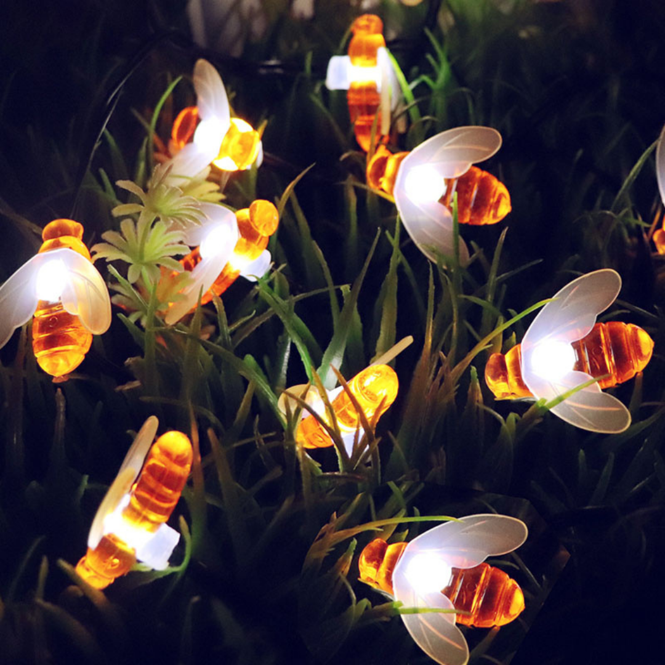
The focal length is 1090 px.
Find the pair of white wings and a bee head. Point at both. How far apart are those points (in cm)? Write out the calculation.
Pair of white wings: at (571, 330), depth ≈ 26.5 cm
Bee head: at (380, 563), depth ≈ 24.8 cm
Difference across the image ≈ 7.1 cm
Depth difference = 26.5 - 24.8 = 1.7 cm
Distance = √(difference across the image² + depth difference²) = √(7.1² + 1.7²) = 7.3 cm
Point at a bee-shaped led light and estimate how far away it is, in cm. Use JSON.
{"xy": [138, 508], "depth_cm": 23.5}
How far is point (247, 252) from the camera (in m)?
0.294
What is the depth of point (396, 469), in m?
0.274
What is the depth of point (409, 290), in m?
0.328
